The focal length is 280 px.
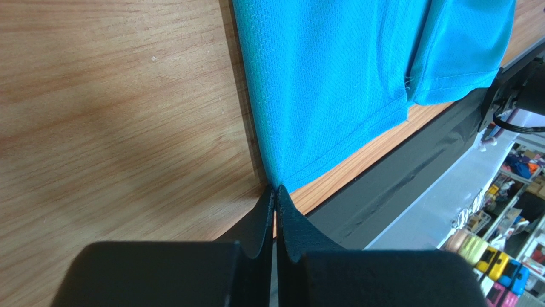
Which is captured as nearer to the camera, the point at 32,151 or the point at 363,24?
the point at 32,151

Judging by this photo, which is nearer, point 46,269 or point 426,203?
point 46,269

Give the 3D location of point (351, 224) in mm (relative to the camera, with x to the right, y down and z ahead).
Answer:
(67, 61, 247)

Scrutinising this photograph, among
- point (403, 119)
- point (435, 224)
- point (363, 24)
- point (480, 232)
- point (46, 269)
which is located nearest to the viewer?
point (46, 269)

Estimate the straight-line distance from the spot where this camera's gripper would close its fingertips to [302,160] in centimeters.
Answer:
2.3

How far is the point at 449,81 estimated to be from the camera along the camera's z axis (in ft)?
0.63

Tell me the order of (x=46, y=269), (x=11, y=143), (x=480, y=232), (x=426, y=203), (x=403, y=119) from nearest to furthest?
1. (x=11, y=143)
2. (x=46, y=269)
3. (x=403, y=119)
4. (x=426, y=203)
5. (x=480, y=232)

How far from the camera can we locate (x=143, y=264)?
0.03 metres

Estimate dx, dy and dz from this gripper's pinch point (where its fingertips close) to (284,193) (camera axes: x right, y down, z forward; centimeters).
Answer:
(0.5, -0.2, -2.1)

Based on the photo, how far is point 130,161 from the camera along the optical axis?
95 millimetres

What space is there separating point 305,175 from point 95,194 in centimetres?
10.2

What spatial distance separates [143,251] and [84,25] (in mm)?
68

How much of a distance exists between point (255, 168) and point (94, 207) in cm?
6.9

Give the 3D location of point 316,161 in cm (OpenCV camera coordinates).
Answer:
(2.3, 0.3, 15.9)

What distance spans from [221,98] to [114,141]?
40 mm

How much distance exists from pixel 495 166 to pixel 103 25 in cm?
84.3

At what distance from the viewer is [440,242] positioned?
0.67m

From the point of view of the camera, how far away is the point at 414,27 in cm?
15.8

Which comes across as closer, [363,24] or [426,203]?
[363,24]

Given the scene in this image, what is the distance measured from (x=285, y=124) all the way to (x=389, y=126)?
0.303 feet

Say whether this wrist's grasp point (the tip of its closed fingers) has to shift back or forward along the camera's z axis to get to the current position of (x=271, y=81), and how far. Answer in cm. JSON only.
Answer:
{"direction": "back", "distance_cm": 3.7}

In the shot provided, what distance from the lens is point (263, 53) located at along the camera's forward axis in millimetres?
104

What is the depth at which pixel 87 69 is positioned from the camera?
0.246ft

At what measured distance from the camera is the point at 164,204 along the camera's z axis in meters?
0.11

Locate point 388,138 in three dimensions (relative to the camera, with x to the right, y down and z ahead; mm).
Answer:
(90, -14, 220)

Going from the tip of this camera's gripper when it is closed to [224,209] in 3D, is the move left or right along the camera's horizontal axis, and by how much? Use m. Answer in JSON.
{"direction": "left", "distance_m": 0.025}

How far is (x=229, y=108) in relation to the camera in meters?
0.11
